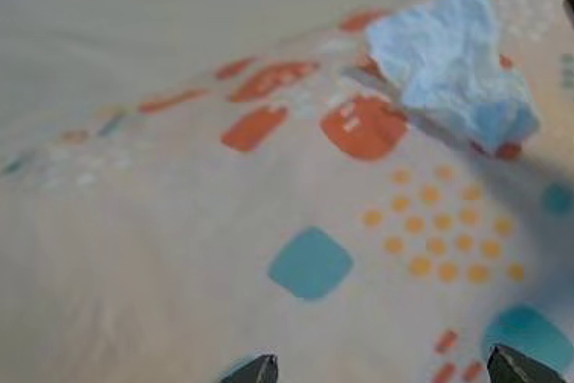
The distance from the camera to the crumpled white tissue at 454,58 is 9.5 in.
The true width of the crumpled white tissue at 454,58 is 1.6 in.
